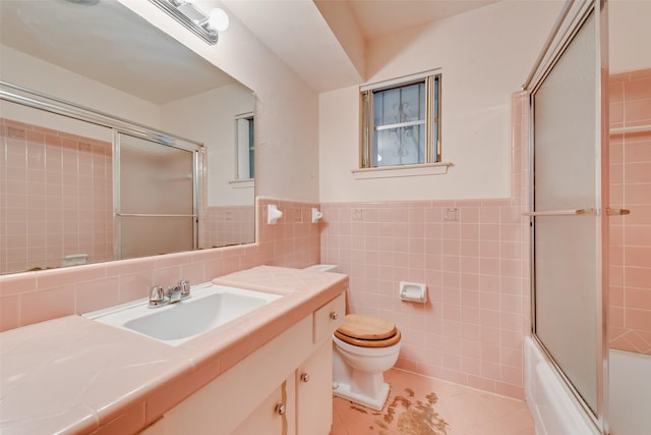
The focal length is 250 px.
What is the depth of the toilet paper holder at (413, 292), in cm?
180.1
